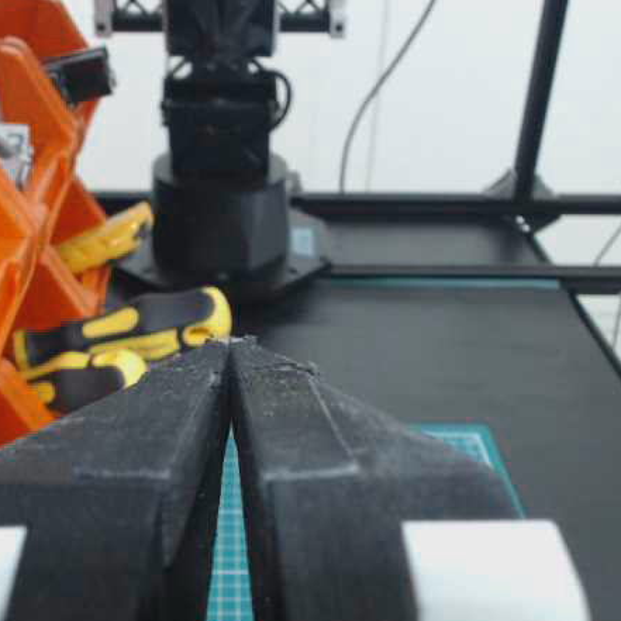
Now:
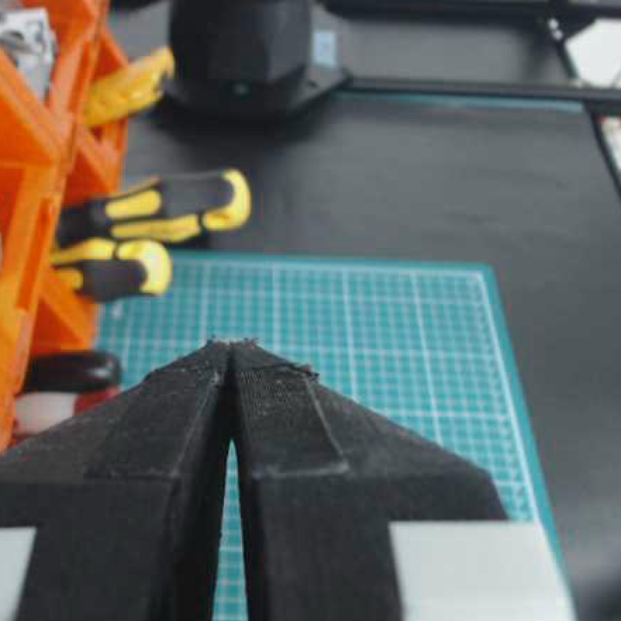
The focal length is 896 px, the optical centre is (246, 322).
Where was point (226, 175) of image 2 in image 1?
[205, 290]
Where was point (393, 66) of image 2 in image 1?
[371, 258]
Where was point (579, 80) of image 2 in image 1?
[555, 263]
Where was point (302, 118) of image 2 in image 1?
[284, 303]
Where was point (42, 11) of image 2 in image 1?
[23, 127]
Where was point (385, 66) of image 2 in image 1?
[362, 258]
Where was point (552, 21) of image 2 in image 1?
[519, 218]
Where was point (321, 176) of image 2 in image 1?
[307, 352]
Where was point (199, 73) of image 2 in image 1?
[181, 265]
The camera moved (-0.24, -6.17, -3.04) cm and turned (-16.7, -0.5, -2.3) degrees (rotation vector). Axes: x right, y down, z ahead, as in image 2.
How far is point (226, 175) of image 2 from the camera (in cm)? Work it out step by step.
Match in image 1: (205, 290)
Lens distortion: small
With the camera's turn undone = (205, 290) rotated by (16.7, 0.5, 2.3) degrees = (218, 16)
Shift in y = 16 − 175 = -159 px
Pixels from centre = 16 − 322 = -306 px
Depth = (focal length × move down − pixels from centre × move ahead) ÷ shift = (896 × (-6.17) − (-306) × (-3.04)) ÷ (-159) = (-5528.32 − 930.24) ÷ (-159) = -6458.56 ÷ (-159) = 40.6 cm
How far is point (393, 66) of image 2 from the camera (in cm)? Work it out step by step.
Match in image 1: (371, 258)
Lens distortion: small
With the camera's turn undone = (371, 258) rotated by (16.7, 0.5, 2.3) degrees = (396, -13)
Shift in y = -13 − 66 = -79 px
Pixels from centre = -13 − 322 = -335 px
Depth = (focal length × move down − pixels from centre × move ahead) ÷ shift = (896 × (-6.17) − (-335) × (-3.04)) ÷ (-79) = (-5528.32 − 1018.4) ÷ (-79) = -6546.72 ÷ (-79) = 82.9 cm
